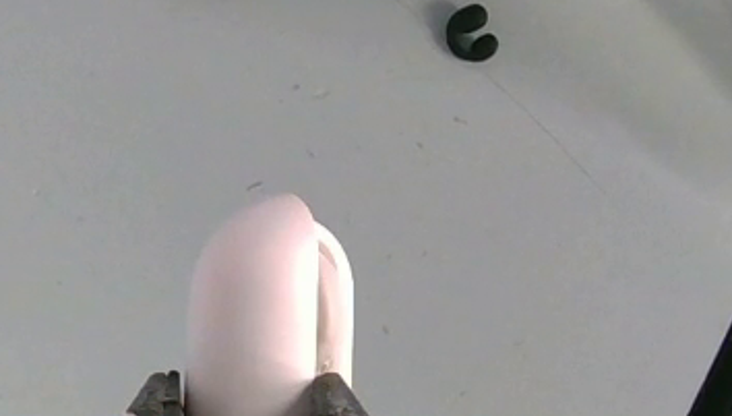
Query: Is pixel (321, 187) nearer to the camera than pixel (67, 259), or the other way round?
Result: pixel (67, 259)
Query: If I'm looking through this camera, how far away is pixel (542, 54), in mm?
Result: 463 millimeters
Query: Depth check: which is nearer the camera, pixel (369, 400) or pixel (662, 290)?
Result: pixel (369, 400)
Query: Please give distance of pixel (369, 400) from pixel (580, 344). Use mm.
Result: 117 millimeters
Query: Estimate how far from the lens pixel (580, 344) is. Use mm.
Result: 435 millimeters
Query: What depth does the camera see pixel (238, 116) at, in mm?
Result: 378 millimeters
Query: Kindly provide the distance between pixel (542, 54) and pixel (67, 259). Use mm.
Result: 258 millimeters
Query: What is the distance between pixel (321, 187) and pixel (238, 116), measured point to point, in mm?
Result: 47 millimeters
